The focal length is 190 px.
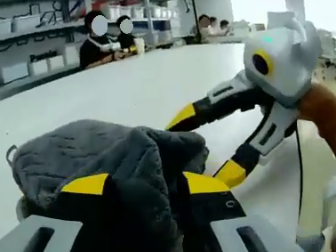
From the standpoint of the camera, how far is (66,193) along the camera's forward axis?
3.33 inches

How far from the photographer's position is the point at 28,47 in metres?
1.96

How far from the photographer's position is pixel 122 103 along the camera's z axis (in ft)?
1.67

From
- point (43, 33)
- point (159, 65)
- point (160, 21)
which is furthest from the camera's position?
point (160, 21)

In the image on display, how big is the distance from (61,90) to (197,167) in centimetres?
73.3

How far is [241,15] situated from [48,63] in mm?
5509

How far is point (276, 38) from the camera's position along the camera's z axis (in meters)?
0.15

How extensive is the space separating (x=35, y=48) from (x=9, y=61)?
45.8 centimetres

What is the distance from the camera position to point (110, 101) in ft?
1.76

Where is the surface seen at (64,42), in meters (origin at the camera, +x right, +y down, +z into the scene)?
(-1.641, -1.291, 2.457)

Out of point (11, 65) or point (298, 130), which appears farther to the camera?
point (11, 65)

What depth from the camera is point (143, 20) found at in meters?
3.19

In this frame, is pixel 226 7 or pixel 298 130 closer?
pixel 298 130

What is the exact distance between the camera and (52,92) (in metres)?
0.72

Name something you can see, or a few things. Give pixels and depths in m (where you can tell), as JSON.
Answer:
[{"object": "thick grey quilted towel", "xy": [114, 159], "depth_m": 0.149}, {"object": "white table", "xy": [149, 80]}]

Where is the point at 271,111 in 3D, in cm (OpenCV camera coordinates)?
(11.3, -1.1, 18.4)

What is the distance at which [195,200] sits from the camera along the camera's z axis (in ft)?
0.29

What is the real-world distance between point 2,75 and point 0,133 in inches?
78.13
